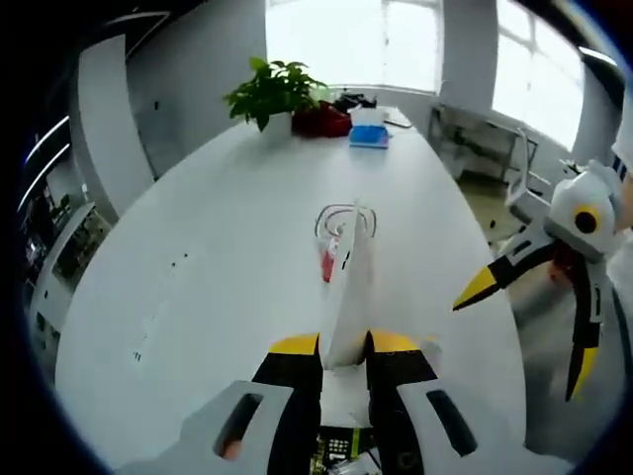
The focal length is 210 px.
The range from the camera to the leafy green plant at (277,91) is 570 millimetres.
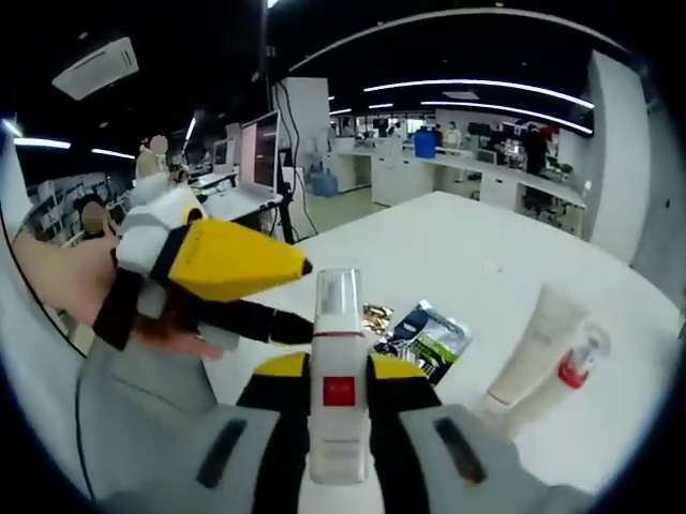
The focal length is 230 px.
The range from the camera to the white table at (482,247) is 538 millimetres.
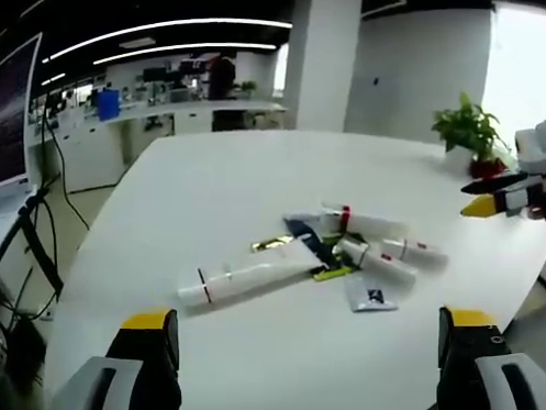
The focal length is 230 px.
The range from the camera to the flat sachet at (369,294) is 262 millimetres.
